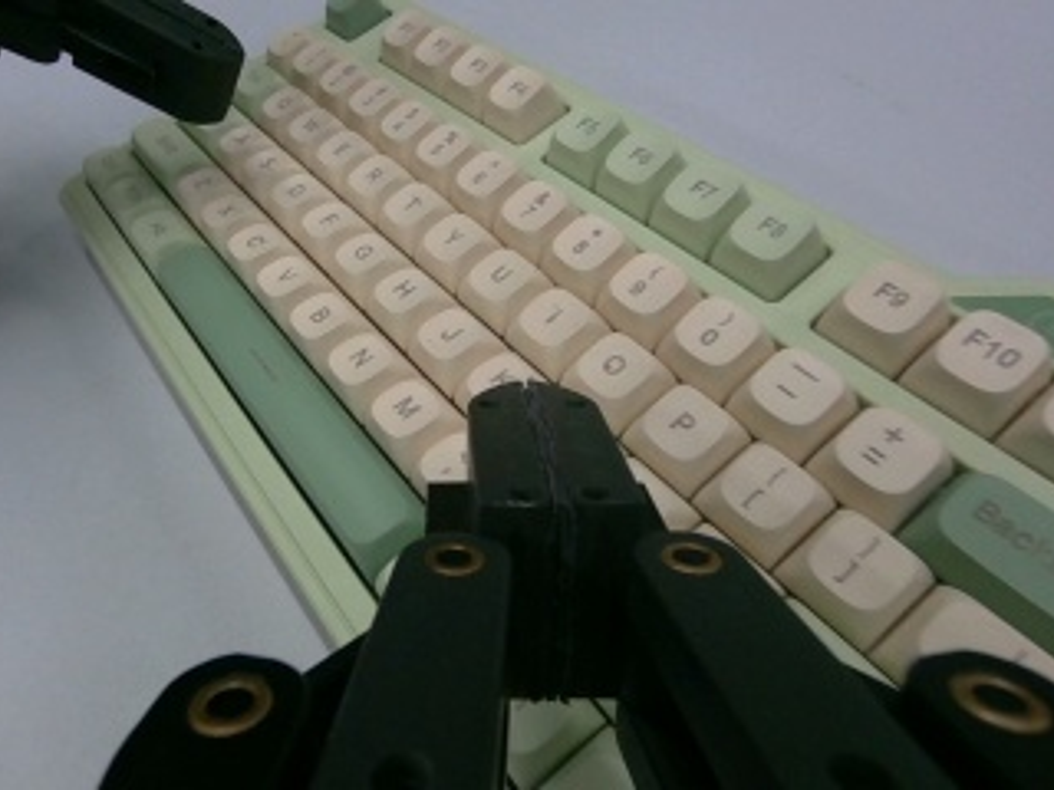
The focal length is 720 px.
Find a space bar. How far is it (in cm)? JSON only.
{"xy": [360, 495], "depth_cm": 14.5}
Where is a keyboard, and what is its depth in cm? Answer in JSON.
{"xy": [433, 232], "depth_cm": 18.2}
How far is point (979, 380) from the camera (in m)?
0.124
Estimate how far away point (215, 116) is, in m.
0.194
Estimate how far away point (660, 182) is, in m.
0.170
